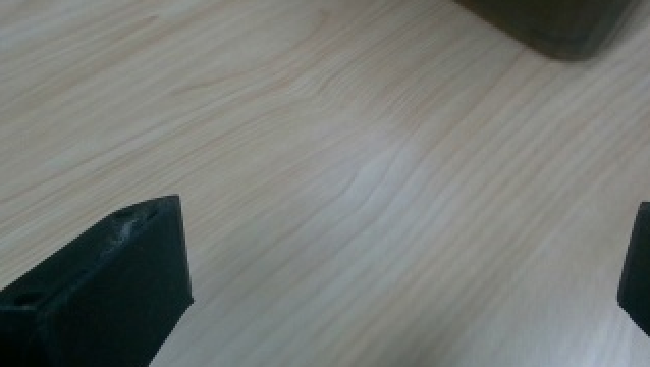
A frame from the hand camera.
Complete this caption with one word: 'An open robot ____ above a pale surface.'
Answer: gripper
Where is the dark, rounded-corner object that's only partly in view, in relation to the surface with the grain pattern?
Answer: It seems to be resting on the wood-grain surface.
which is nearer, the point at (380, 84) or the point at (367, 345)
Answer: the point at (367, 345)
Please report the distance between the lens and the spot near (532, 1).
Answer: 26 cm
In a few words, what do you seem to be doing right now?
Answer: Hovering with an open, empty gripper
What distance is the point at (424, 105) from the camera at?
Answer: 22 cm
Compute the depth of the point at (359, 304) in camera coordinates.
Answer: 16 cm
